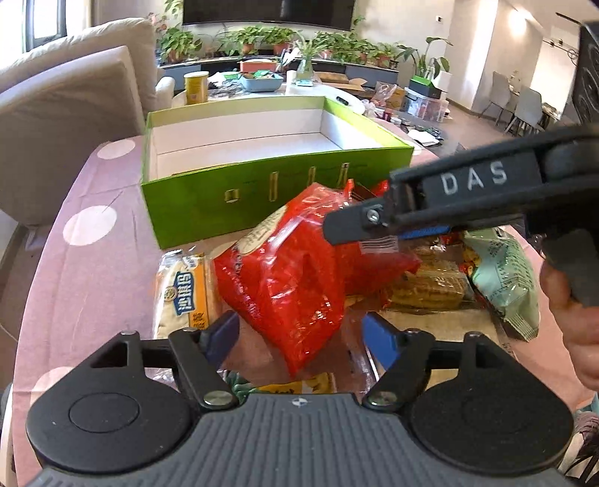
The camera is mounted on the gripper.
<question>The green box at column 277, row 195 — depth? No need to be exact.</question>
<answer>About 23 cm from the camera.</answer>
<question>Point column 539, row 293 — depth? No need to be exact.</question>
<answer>About 23 cm from the camera.</answer>
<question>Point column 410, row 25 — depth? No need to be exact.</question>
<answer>About 215 cm from the camera.</answer>
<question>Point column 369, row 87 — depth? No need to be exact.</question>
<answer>About 234 cm from the camera.</answer>
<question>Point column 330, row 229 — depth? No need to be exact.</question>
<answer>About 12 cm from the camera.</answer>
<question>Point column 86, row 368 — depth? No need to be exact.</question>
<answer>About 6 cm from the camera.</answer>
